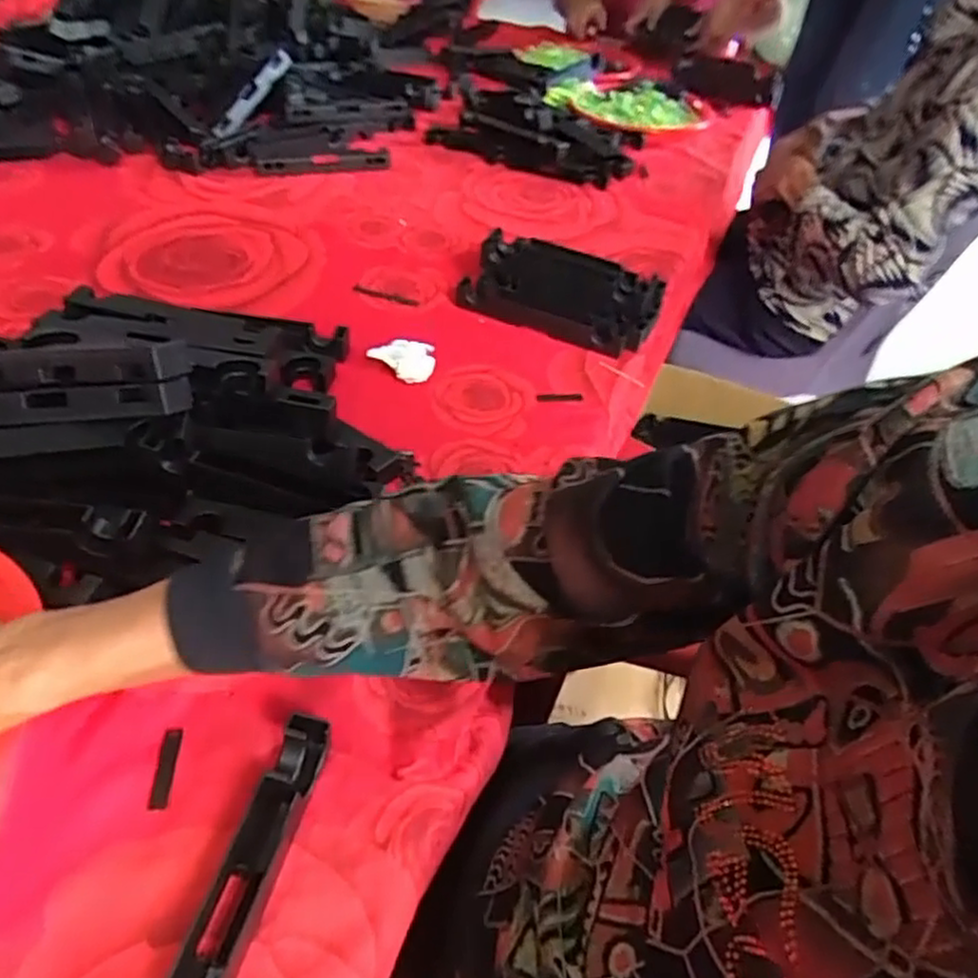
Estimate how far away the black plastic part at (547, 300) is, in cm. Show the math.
Opposite edges: (479, 265), (655, 323)
Actual size ≈ 20.6 cm
Size in the image = √((655 - 479)² + (323 - 265)²) = 185 px
Focal length ≈ 720 px
Distance = focal length · actual size / size in the image = 720 · 20.6 / 185 = 80.2 cm
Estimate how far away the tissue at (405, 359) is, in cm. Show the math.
Opposite edges: (365, 354), (436, 363)
Actual size ≈ 7.1 cm
Size in the image = √((436 - 365)² + (363 - 354)²) = 72 px
Distance = focal length · actual size / size in the image = 720 · 7.1 / 72 = 71.0 cm
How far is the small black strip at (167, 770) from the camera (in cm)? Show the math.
Opposite edges: (175, 728), (156, 811)
Actual size ≈ 4.8 cm
Size in the image = √((175 - 156)² + (811 - 728)²) = 85 px
Distance = focal length · actual size / size in the image = 720 · 4.8 / 85 = 40.7 cm
